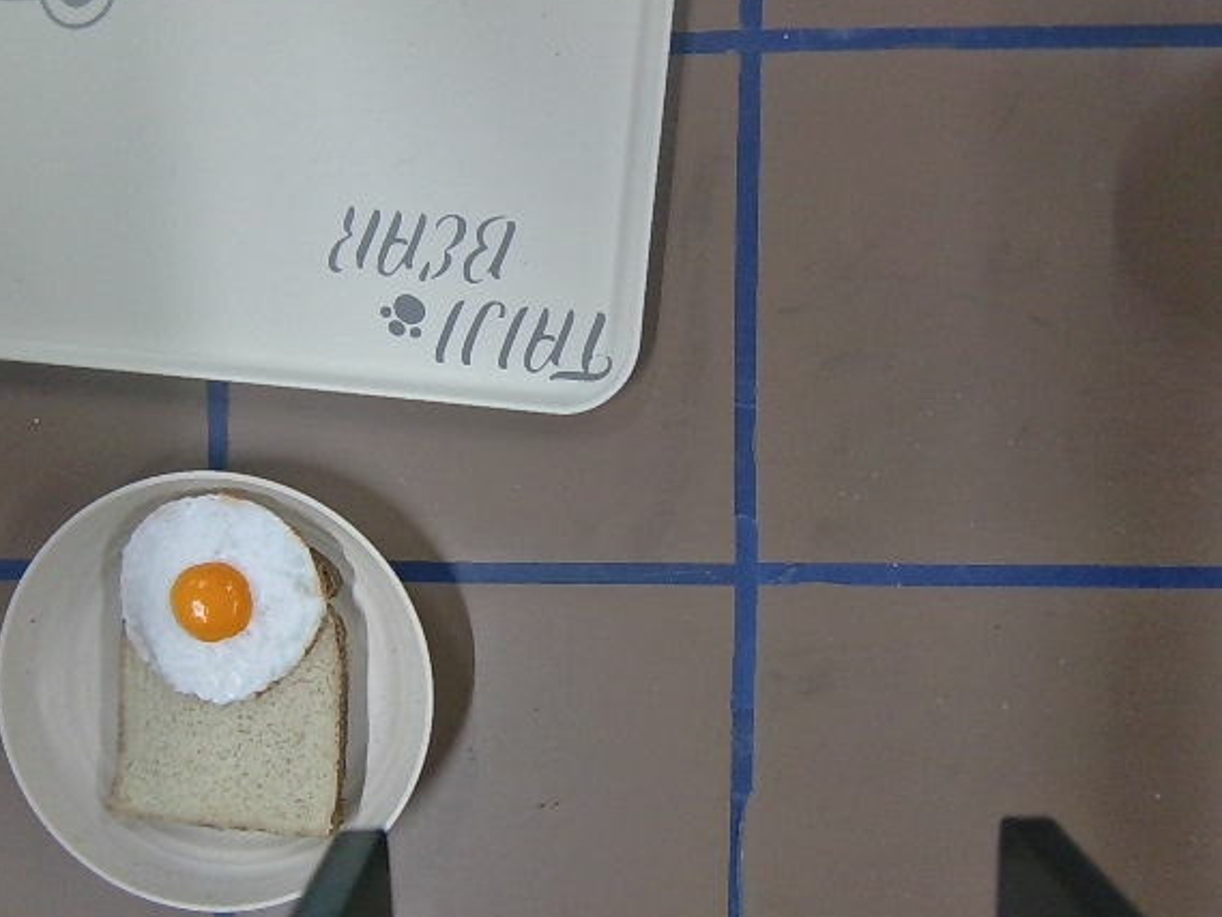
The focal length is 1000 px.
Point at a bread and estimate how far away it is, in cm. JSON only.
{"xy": [254, 763], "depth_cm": 45.5}
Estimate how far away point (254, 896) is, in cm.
45.5
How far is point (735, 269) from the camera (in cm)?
44.9
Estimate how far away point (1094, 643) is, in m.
0.449
